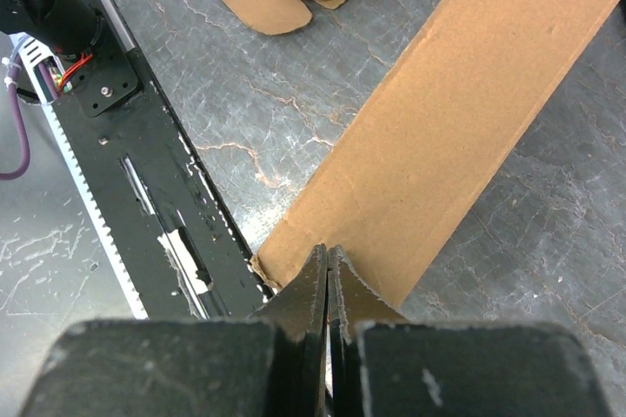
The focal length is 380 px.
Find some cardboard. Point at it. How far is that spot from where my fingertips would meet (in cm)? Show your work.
Where the fingertips would meet: at (328, 252), depth ≈ 15.0 cm
Cardboard: at (399, 182), depth ≈ 15.7 cm
Forward = object depth - fingertip depth = 15.7 - 15.0 = 0.7 cm
Right of the fingertips ≈ 3.0 cm
Down from the fingertips ≈ -2.8 cm
Total distance = √(forward² + right² + down²) = √(0.7² + 3.0² + (-2.8)²) = 4.2 cm
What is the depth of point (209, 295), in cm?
35.8
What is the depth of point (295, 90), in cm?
37.3
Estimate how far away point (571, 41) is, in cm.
16.1
